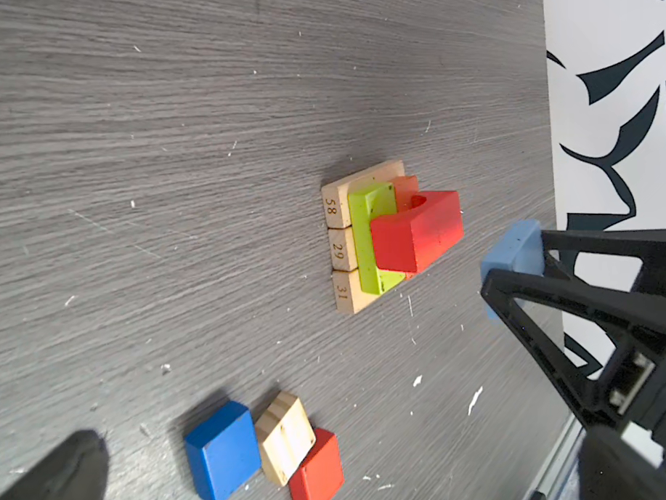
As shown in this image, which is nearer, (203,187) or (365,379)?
(203,187)

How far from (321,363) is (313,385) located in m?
0.013

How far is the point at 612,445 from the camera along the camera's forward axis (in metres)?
0.091

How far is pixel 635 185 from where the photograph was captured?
2.139 ft

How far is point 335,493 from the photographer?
0.304 m

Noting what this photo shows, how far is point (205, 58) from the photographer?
0.750ft

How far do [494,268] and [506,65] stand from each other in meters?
0.361

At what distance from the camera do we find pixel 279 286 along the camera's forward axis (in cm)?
27.7

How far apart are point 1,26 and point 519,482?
60.8 centimetres

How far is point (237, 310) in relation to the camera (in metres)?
0.256

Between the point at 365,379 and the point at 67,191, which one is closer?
the point at 67,191

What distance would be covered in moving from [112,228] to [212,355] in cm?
7.8

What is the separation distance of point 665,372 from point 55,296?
229mm

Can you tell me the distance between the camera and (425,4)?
1.252ft

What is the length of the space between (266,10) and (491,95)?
0.309m

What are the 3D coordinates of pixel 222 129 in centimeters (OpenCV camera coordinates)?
(-5.5, -5.8, 24.0)

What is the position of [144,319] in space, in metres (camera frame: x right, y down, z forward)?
(-0.081, 0.027, 0.217)

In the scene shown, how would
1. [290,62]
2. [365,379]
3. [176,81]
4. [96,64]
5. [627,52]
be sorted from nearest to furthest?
[96,64], [176,81], [290,62], [365,379], [627,52]

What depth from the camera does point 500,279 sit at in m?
0.231

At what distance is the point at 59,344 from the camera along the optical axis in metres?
0.192

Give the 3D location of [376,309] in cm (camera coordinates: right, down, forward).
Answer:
(3.1, 3.6, 34.9)

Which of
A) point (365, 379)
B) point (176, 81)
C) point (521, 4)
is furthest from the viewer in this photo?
point (521, 4)

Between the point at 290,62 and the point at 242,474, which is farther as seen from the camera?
the point at 290,62
